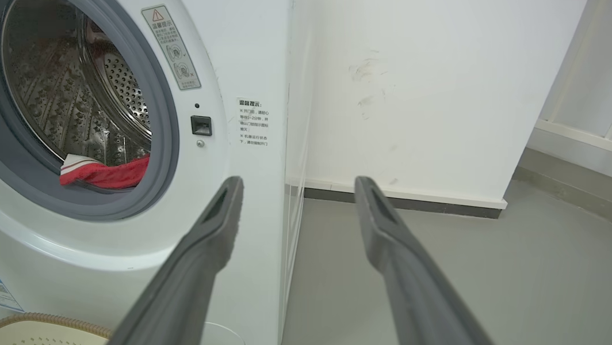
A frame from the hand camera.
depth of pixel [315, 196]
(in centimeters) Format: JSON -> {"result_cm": 105.0}
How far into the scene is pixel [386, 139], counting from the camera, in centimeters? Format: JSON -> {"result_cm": 91.3}
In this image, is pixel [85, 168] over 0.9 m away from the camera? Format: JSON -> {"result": false}
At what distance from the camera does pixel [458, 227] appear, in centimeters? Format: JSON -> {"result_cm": 95.4}
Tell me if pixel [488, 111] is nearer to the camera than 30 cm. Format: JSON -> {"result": false}
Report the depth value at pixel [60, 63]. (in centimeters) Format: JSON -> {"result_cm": 60.2}
